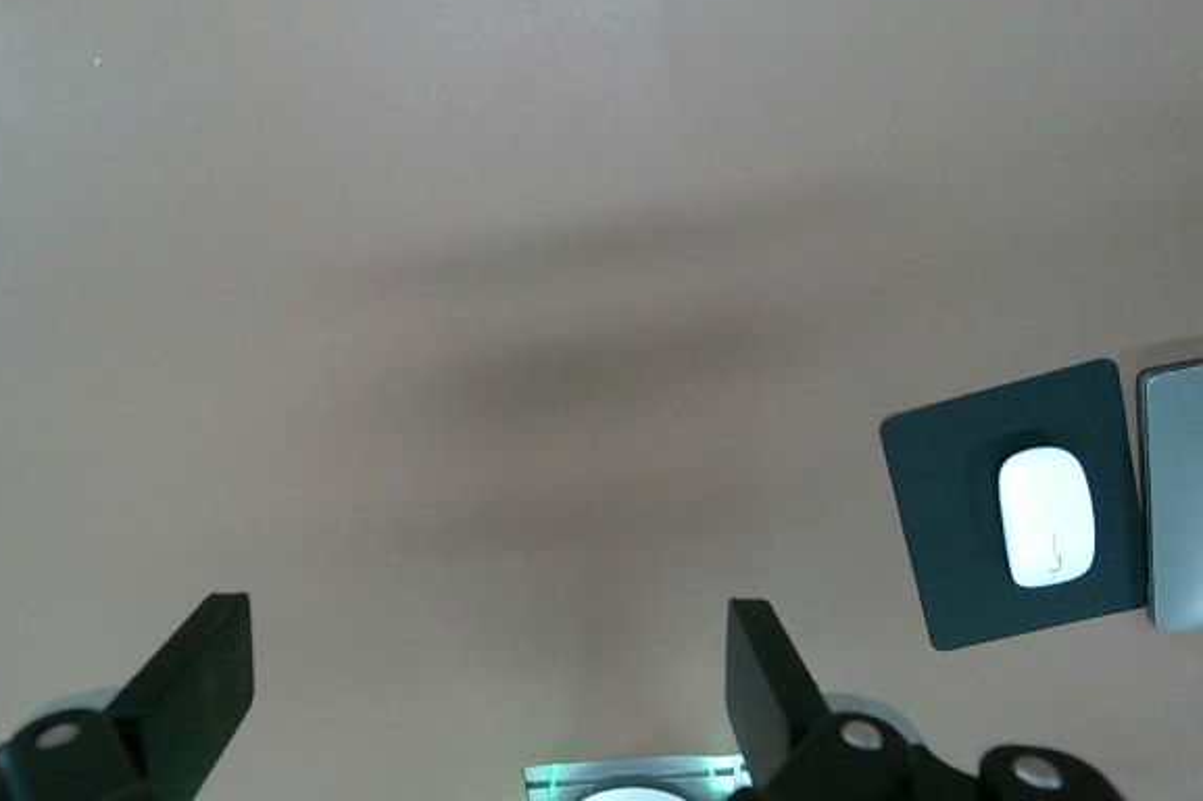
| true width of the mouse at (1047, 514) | 2.3in |
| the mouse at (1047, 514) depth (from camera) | 22.3in |
